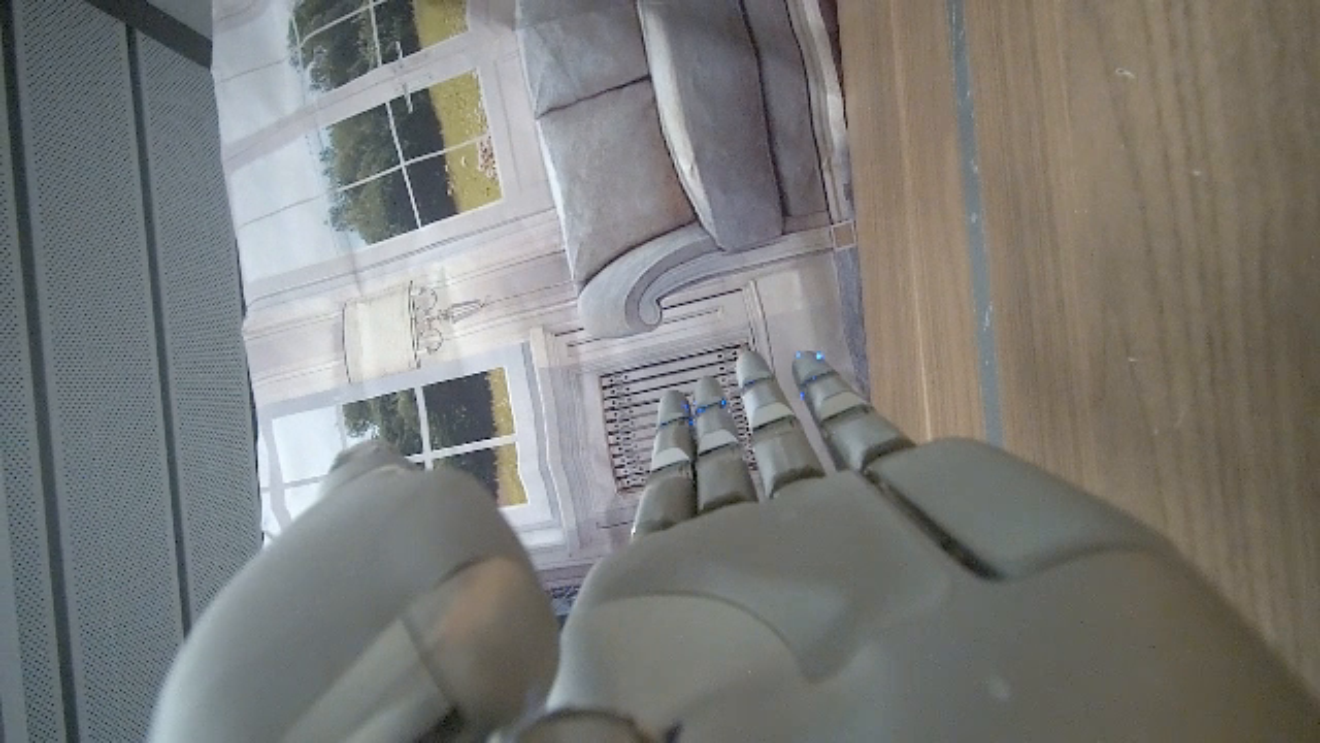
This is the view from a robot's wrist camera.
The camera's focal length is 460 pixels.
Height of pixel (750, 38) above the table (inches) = 3.8
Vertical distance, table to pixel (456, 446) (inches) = 20.0
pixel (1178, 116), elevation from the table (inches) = 0.0
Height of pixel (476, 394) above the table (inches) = 18.7
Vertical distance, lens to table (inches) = 4.8
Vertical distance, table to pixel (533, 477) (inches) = 15.8
